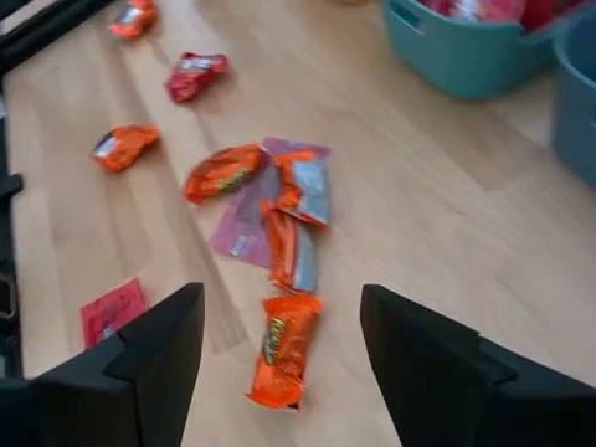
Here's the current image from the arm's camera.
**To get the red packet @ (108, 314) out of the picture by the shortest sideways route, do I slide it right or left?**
Left.

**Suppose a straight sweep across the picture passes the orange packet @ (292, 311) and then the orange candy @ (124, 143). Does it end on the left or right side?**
Left.

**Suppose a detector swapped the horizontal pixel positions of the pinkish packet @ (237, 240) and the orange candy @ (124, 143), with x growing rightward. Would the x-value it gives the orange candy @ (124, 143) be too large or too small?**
Too large.

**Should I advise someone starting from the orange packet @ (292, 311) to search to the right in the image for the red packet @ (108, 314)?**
No.

